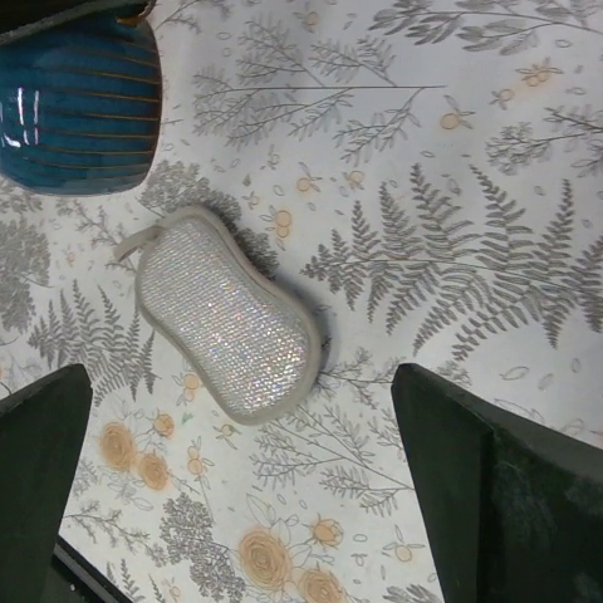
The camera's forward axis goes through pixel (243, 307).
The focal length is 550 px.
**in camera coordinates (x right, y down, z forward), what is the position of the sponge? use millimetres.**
-10, 14, 344

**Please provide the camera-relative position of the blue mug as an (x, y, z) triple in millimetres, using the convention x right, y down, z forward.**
-62, -74, 200

